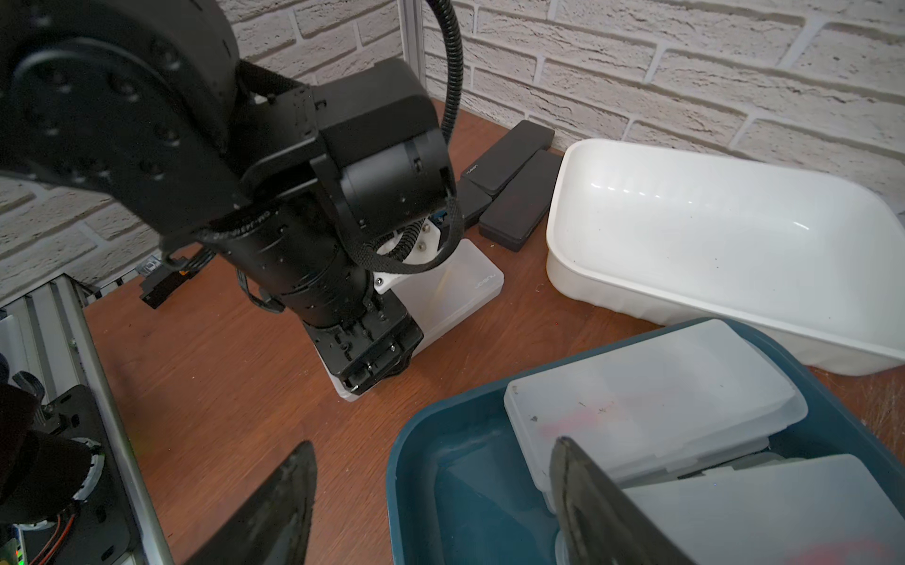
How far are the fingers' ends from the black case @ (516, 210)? 405 millimeters.
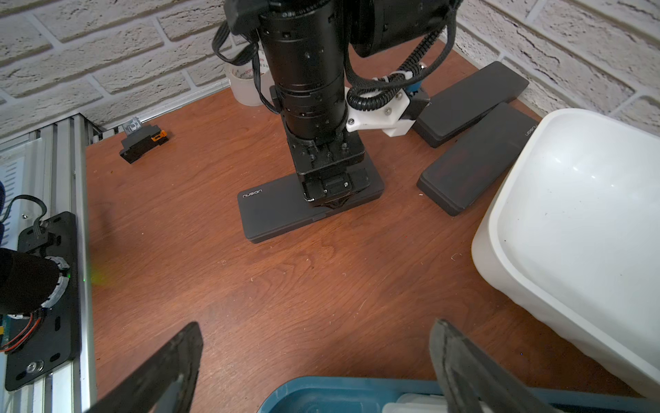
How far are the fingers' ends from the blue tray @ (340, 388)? 121 millimeters.
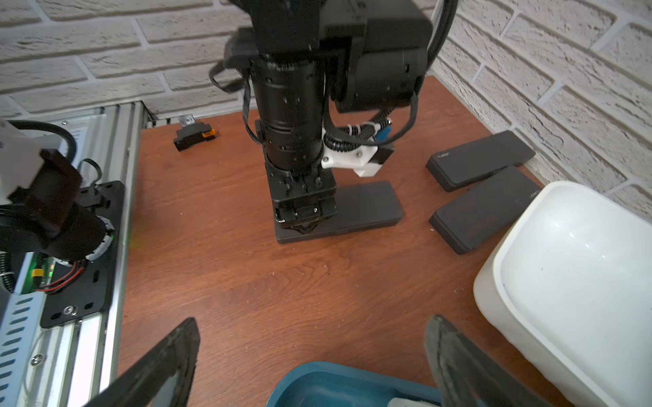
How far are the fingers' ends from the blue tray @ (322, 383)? 207 millimeters.
